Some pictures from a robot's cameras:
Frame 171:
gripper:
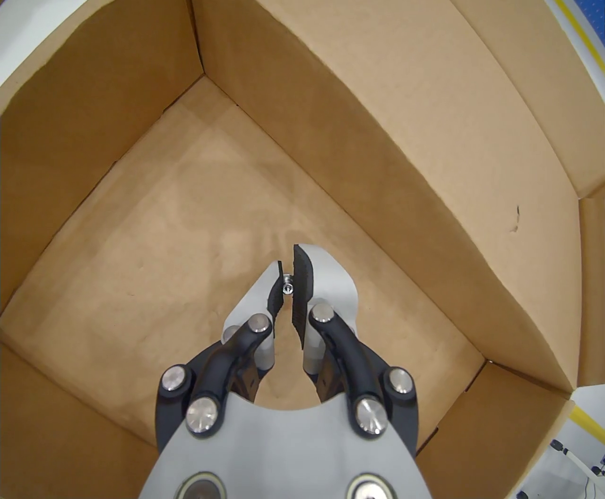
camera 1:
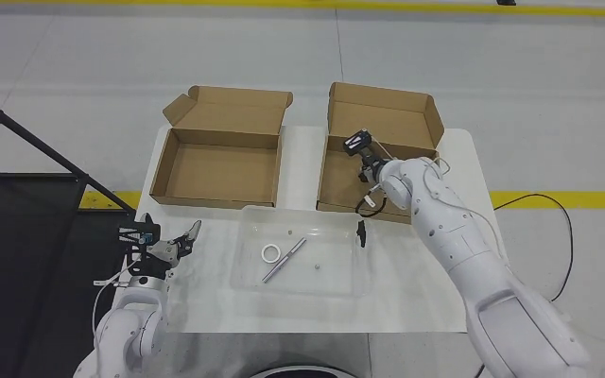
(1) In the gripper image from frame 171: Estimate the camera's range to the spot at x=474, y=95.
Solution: About 147 millimeters
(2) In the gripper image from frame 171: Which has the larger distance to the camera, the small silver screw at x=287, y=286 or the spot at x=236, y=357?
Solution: The small silver screw at x=287, y=286
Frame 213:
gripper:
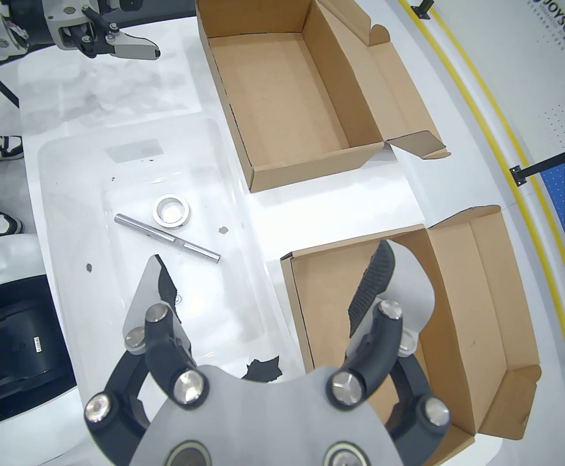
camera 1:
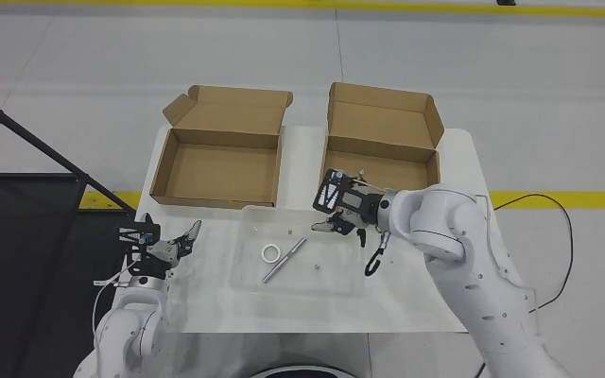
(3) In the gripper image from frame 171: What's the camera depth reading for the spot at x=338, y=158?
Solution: About 126 millimeters
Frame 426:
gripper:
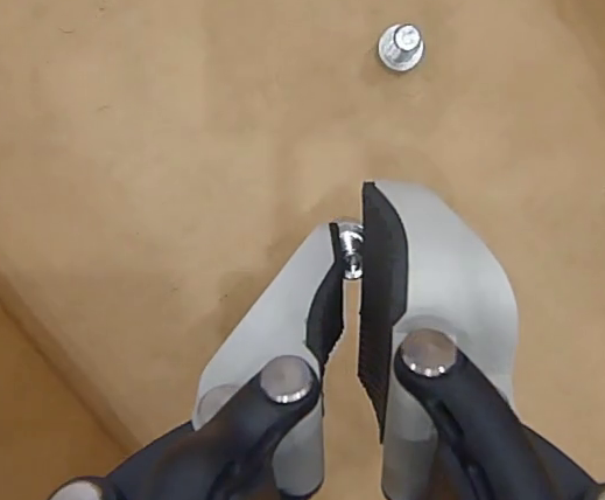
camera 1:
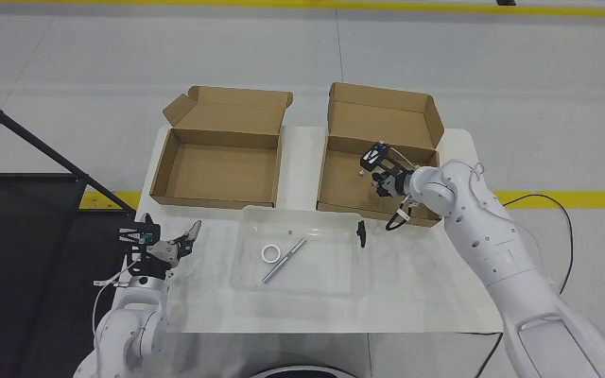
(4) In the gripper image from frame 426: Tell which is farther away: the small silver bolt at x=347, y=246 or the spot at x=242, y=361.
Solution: The small silver bolt at x=347, y=246
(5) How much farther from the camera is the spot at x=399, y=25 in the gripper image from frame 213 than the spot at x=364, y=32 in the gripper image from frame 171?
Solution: 1259 millimeters
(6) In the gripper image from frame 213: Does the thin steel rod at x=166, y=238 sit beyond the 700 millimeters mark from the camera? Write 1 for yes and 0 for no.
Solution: 0
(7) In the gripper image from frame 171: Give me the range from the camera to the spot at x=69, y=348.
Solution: About 133 millimeters
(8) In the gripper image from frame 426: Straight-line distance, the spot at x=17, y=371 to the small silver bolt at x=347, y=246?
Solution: About 106 millimeters
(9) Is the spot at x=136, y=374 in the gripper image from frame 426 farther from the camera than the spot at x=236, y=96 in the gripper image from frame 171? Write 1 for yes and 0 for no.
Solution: 1
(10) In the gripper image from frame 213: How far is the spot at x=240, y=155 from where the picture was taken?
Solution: About 309 millimeters
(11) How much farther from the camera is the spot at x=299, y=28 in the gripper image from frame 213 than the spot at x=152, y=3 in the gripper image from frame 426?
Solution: 242 millimeters
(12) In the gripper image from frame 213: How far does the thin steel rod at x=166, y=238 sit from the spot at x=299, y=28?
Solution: About 482 millimeters
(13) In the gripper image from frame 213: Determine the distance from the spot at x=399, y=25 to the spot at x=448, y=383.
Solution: About 2107 millimeters
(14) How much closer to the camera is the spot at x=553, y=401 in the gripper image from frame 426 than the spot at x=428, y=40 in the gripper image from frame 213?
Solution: 1237 millimeters
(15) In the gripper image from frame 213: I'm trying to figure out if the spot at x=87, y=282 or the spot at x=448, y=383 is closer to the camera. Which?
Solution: The spot at x=87, y=282
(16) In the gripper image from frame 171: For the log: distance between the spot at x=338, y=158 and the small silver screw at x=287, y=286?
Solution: About 77 millimeters
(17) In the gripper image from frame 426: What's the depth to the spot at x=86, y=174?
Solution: About 170 millimeters
